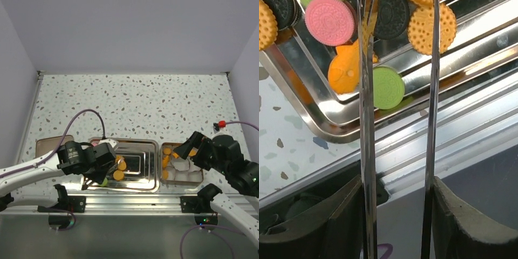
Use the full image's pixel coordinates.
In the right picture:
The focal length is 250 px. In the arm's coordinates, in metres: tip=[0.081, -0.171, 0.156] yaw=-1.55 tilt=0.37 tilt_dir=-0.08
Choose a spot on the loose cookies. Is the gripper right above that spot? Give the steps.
Loose cookies: at (330, 21)
Spot straight below the gripper: (398, 104)
Offset right in the picture ≈ -0.060 m
Offset up in the picture ≈ 0.084 m
Picture right, in the arm's axes = (cos(yaw), sin(yaw)) = (cos(-1.55), sin(-1.55)) = (0.021, -1.000)
Picture up, in the arm's axes = (-sin(yaw), cos(yaw)) = (1.000, 0.021)
Move = offset right × picture right + offset up × picture up = -0.060 × (0.021, -1.000) + 0.084 × (1.000, 0.021) = (0.083, 0.062) m
Goal = tip + move = (0.081, -0.171) + (0.083, 0.062) = (0.164, -0.109) m
Distance to move = √(0.083² + 0.062²) = 0.104 m
Lined up (within 0.02 m)? 0.104 ≥ 0.02, so no
